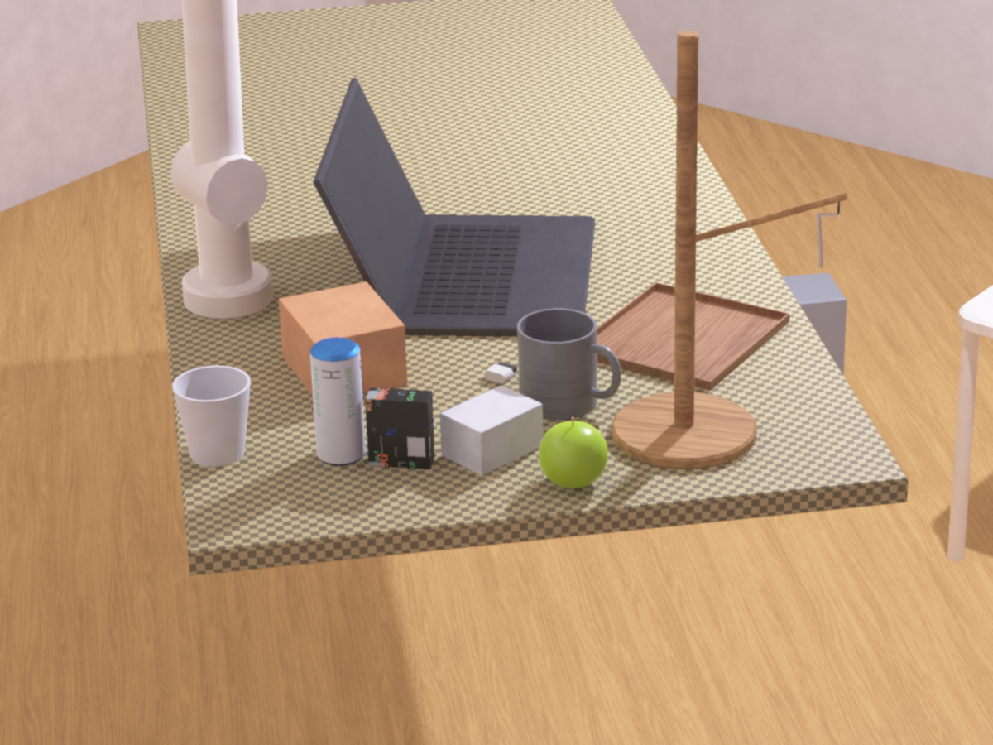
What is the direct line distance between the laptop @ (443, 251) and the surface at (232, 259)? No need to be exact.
My estimate is 0.3m.
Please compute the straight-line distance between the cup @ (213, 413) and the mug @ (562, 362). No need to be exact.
Just about 0.4m.
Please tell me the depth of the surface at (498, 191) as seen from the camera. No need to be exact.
Approximately 3.4m.
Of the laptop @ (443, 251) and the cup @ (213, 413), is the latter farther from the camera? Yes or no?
no
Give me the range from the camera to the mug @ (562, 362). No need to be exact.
2.8m, roughly.
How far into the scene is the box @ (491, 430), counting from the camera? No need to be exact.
2.7m, roughly.
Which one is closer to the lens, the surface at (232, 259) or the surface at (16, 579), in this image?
The surface at (232, 259), it seems.
